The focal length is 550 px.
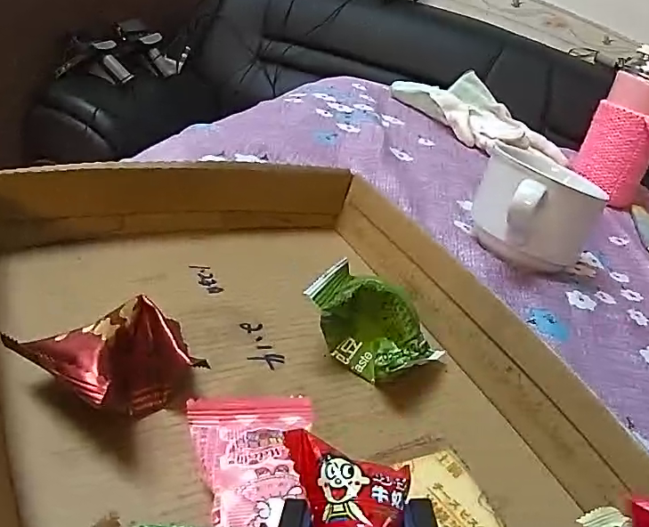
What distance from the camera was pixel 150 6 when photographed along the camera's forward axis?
1.415 m

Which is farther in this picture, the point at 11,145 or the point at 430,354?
the point at 11,145

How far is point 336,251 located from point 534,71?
1.313 m

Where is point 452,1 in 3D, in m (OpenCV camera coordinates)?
(0.378, -0.840, 1.551)

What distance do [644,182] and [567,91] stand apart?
333 millimetres

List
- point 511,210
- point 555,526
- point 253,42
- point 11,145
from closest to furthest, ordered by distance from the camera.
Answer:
1. point 555,526
2. point 511,210
3. point 11,145
4. point 253,42

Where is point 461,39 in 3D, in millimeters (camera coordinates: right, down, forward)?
(362, -635, 1400)

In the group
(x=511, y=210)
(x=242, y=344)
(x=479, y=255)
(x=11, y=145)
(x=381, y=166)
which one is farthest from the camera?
(x=11, y=145)

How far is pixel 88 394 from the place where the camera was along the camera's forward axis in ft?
0.461

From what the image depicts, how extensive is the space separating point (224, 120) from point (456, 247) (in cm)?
22.6

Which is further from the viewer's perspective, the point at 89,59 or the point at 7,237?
the point at 89,59

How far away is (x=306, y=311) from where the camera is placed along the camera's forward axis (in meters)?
0.249

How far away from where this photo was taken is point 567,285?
34.3 cm

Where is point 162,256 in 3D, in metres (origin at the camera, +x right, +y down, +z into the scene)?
(-0.078, -0.005, 0.257)

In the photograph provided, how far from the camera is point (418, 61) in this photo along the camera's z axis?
1.425 meters

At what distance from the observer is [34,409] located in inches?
6.47

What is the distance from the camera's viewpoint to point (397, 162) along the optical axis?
455 mm

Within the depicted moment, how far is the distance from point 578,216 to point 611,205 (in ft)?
0.891

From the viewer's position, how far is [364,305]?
21.3 cm

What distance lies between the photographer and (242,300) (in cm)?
24.3

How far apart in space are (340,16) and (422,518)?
1.533 metres

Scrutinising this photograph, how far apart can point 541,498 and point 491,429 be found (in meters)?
0.037
